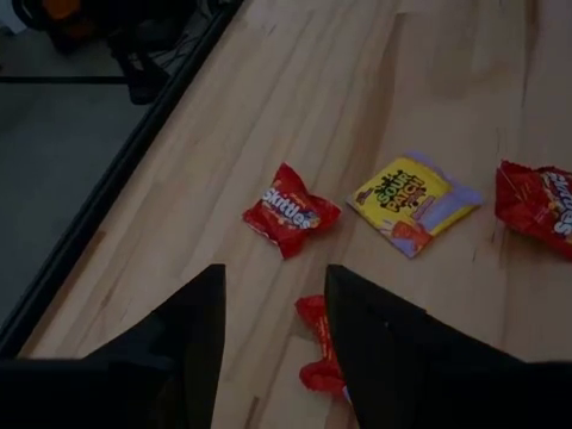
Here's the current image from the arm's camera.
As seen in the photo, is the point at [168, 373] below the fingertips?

yep

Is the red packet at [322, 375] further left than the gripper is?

nope

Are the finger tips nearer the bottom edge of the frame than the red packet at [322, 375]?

nope

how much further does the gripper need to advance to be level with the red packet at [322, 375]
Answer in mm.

110mm

